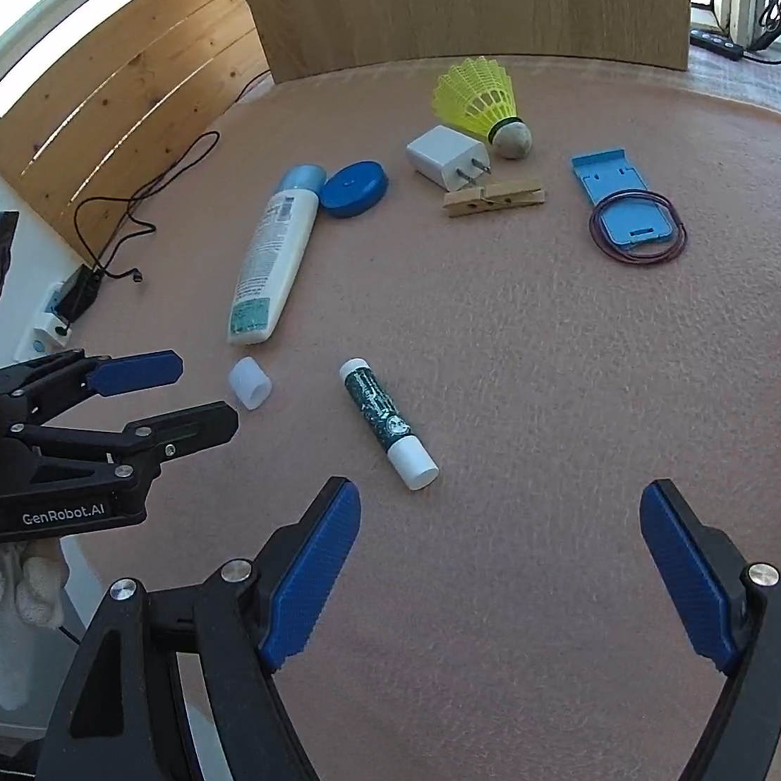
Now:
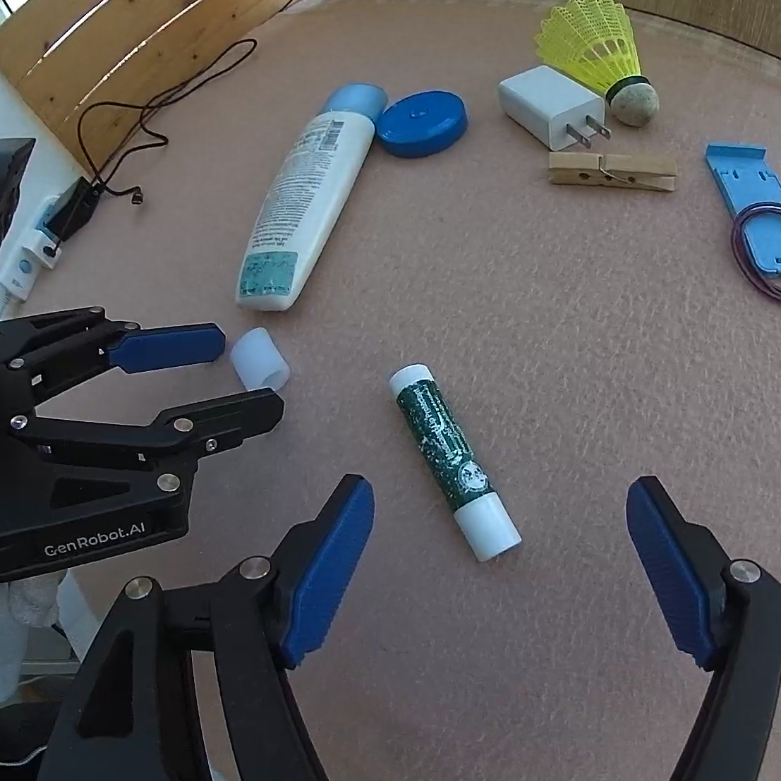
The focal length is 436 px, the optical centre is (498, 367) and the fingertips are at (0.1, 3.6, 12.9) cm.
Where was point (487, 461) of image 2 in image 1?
[411, 419]
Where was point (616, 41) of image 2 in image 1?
[490, 93]
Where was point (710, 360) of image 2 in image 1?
[576, 320]
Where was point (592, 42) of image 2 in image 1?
[471, 98]
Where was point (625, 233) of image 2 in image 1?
[505, 241]
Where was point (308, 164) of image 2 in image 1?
[271, 232]
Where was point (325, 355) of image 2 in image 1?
[296, 368]
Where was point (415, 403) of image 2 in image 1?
[355, 383]
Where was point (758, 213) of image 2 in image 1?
[613, 201]
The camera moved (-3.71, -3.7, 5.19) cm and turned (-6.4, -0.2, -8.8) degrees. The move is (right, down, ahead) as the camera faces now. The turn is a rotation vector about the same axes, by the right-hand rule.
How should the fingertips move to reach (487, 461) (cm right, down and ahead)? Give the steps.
Same point in image 1: (411, 419)
Lens distortion: small
Without the rotation = (411, 419) rotated by (6.4, 0.2, 8.8) degrees = (410, 357)
Shift in y = 357 − 461 = -104 px
Pixels from centre = 357 − 367 = -10 px
Depth = (focal length × move down − pixels from centre × move ahead) / shift = (436 × (-3.7) − (-10) × 5.19) / (-104) = (-1613.2 − (-51.9)) / (-104) = -1561.3 / (-104) = 15.0 cm
Right of the camera = (x − centre x) × depth / focal length = (487 − 498) × 15.0 / 436 = -0.4 cm
Down from the camera = (y − centre y) × depth / focal length = (461 − 367) × 15.0 / 436 = 3.2 cm
From the fingertips = (right, down, depth) − fingertips = (-0.4, 3.2, 15.0) − (0.1, 3.6, 12.9) = (-0.5, -0.4, 2.1) cm
Would the fingertips close on that exact spot? no
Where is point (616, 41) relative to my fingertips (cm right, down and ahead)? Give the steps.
Same point in image 1: (490, 93)
Lens distortion: too large to triangulate
Estimated depth ≈ 17.8 cm
Right of the camera ≈ 6.3 cm
Down from the camera ≈ -17.4 cm
From the fingertips = (right, down, depth) − fingertips = (6.3, -17.4, 17.8) − (0.1, 3.6, 12.9) = (6.2, -21.0, 4.9) cm
Would the fingertips close on that exact spot? no
